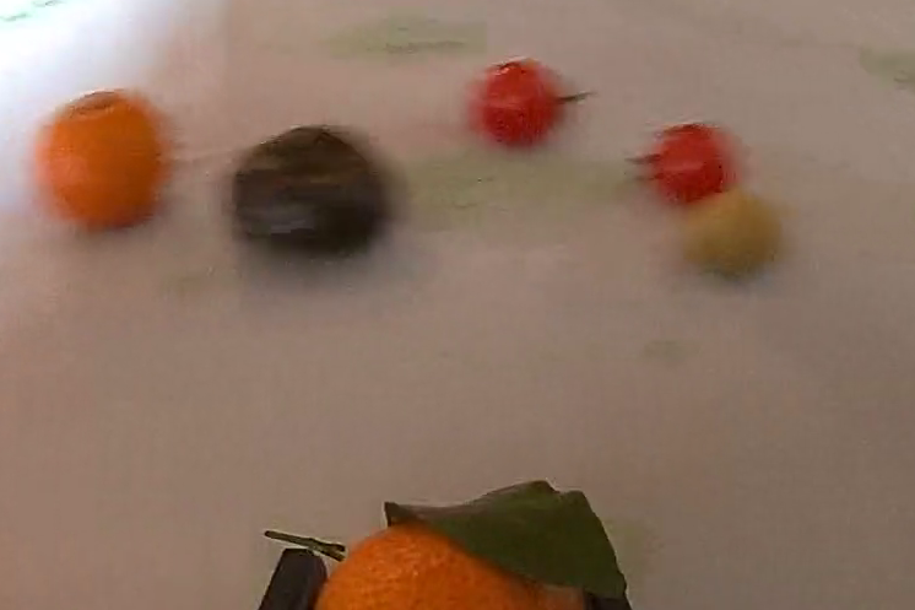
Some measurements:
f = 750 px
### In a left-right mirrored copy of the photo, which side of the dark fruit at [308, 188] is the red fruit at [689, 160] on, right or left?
left

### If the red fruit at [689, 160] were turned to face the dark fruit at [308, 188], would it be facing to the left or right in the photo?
left

